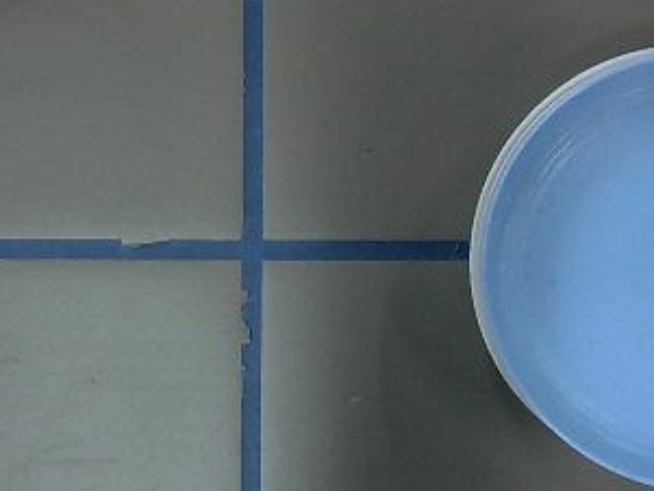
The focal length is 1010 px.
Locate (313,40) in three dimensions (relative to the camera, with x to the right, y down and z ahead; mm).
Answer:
(-6, -101, 496)

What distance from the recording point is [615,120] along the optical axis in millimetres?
484

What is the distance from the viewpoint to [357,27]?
0.496m

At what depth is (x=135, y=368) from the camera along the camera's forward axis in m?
0.498

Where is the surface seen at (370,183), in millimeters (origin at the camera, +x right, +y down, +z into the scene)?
(21, -31, 499)

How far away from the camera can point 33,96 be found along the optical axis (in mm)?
493

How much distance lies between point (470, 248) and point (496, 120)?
0.064 m

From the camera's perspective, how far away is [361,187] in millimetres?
499

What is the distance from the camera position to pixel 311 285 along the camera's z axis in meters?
0.500

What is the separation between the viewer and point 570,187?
0.490 metres

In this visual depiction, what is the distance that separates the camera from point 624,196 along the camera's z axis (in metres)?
0.494

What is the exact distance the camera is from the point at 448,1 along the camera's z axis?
0.497 metres

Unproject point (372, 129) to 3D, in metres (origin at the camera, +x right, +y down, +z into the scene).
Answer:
(0.022, -0.057, 0.498)

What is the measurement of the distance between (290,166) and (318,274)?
0.182 feet

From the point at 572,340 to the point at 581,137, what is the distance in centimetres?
9.8

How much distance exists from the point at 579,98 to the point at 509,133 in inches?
1.63

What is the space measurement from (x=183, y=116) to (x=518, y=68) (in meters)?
0.166

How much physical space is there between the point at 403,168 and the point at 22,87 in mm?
190
